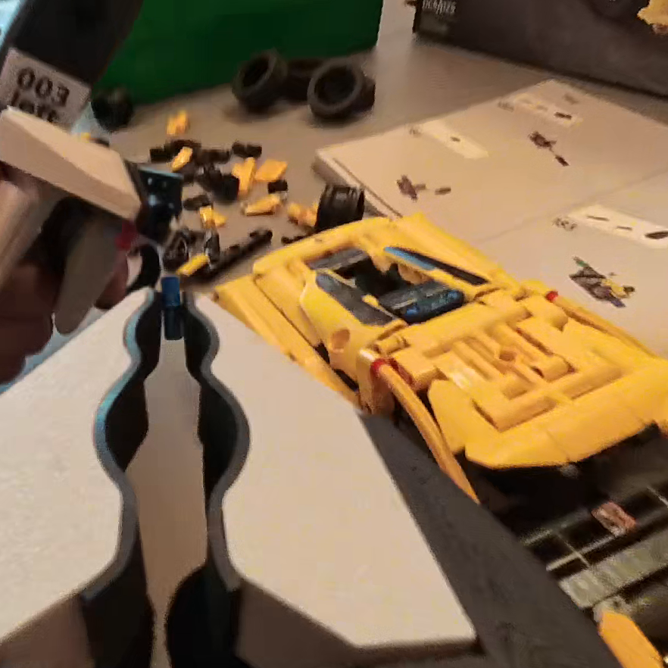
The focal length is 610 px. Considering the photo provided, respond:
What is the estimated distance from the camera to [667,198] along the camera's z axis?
37.8 centimetres

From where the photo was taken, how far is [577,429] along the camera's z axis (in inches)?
7.14

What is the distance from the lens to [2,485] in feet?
0.24

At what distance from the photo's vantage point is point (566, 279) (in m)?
0.32
